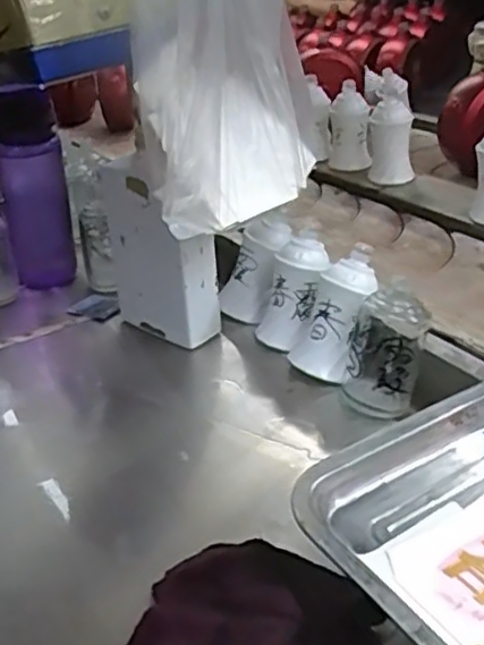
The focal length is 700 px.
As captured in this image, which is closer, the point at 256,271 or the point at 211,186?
the point at 211,186

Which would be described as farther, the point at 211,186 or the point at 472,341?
the point at 472,341

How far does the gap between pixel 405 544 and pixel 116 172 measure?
0.422 metres

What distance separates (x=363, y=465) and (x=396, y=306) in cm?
17.7

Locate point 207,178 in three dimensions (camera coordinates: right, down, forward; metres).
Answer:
(-0.025, -0.107, 0.512)

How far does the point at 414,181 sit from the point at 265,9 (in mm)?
474

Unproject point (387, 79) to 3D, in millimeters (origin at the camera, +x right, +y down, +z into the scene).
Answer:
(258, -432, 1232)

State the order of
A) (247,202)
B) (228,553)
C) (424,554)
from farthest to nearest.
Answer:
(247,202) > (228,553) > (424,554)

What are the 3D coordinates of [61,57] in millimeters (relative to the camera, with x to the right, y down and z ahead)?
(-151, -222, 567)

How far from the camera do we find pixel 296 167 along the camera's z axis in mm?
600

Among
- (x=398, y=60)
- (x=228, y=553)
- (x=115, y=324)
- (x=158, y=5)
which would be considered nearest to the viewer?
(x=228, y=553)

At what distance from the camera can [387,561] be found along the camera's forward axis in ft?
1.269

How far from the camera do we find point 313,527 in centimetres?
38.5

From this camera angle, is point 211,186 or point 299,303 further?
point 299,303

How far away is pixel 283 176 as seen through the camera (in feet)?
1.919

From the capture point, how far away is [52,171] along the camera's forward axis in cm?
79.5

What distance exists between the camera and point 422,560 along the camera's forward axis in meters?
0.386

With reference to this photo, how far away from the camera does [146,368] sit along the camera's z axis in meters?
0.718

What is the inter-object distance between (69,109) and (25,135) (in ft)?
2.091

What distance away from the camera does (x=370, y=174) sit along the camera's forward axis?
3.122 ft

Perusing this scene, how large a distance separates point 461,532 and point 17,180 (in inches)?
24.01

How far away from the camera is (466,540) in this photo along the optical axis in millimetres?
398

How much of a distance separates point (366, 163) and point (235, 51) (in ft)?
1.573
